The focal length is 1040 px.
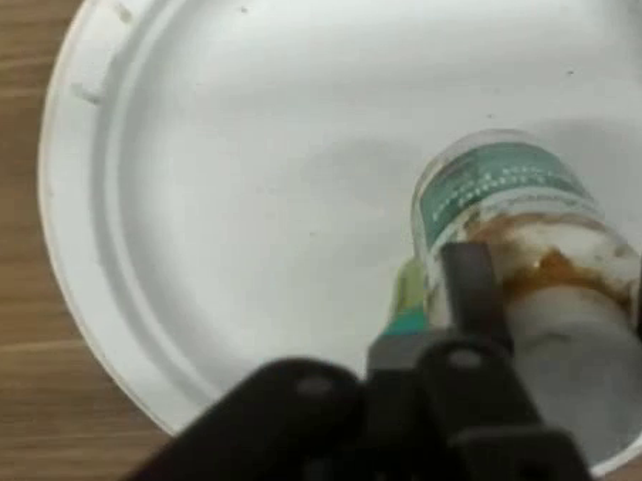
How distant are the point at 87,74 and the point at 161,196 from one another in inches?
1.94

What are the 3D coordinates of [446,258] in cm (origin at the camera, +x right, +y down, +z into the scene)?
(1.9, 0.3, 15.6)

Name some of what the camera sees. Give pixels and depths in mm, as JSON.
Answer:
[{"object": "round white paper-like plate", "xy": [348, 16], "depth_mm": 298}]

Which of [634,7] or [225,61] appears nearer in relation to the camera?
[634,7]

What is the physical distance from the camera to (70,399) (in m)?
0.361

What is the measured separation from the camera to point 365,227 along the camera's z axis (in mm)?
326

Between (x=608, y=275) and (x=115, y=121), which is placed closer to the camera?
(x=608, y=275)

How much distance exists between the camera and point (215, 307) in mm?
340

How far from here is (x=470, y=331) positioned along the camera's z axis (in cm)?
13.6

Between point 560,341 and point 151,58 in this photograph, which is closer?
point 560,341

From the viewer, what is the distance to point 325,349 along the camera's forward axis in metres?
0.345

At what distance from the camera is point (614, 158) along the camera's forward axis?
0.309 m

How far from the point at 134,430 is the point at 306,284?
83 millimetres

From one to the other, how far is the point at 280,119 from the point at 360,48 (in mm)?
33

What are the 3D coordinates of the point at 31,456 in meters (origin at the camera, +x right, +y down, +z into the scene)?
(-0.099, 0.074, 0.372)

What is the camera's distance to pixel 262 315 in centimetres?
34.1

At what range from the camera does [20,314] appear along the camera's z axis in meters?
0.349
